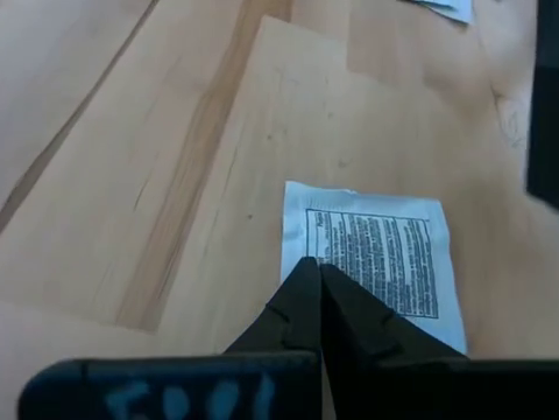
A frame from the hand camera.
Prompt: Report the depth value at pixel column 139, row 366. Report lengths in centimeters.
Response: 3.6 centimetres.

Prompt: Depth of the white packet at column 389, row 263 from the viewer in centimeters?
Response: 12.3 centimetres.

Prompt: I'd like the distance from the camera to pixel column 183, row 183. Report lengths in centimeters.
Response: 12.7 centimetres.

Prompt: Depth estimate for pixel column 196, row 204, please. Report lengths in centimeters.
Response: 12.4 centimetres.

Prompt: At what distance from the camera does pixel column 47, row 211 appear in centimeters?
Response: 11.2 centimetres.

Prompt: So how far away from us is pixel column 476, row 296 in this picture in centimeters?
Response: 12.5 centimetres.

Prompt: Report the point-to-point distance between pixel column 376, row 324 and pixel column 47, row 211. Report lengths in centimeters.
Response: 9.8 centimetres.

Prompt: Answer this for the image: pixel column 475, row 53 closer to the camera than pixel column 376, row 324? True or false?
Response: False.

